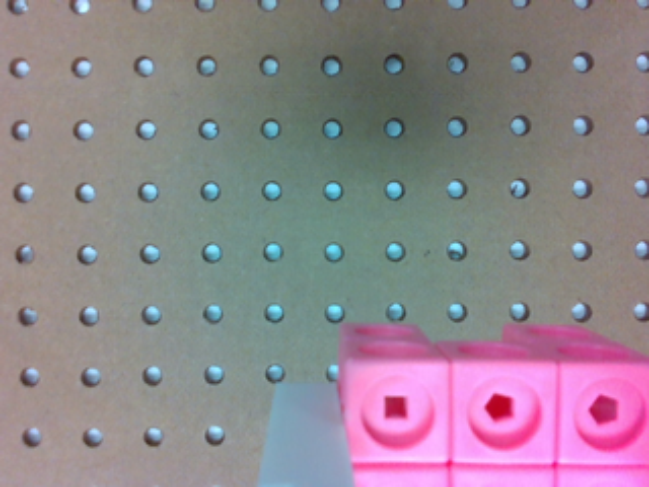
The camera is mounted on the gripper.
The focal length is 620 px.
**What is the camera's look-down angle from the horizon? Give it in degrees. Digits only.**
87

